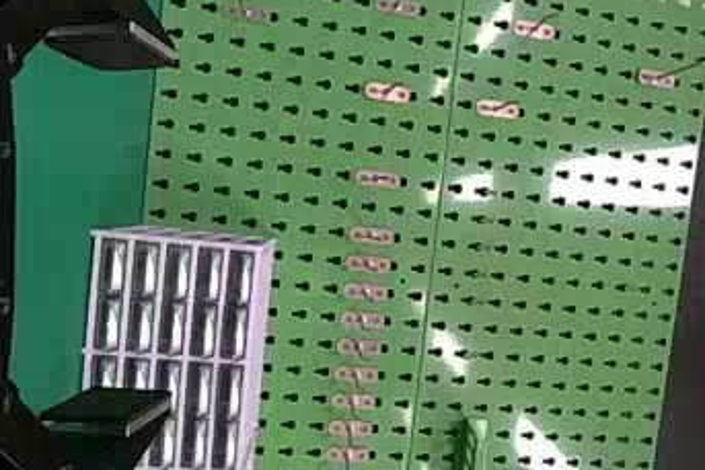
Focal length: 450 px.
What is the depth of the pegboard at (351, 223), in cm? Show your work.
Physical size ≈ 95.9 cm
Endpoints: (161, 223), (687, 223)
Apparent size = 687 − 161 = 526 px
Depth = focal length × physical size / apparent size = 450 × 95.9 / 526 = 82.0 cm
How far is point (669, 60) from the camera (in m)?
0.829
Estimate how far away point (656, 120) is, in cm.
82.7
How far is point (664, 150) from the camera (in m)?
0.834
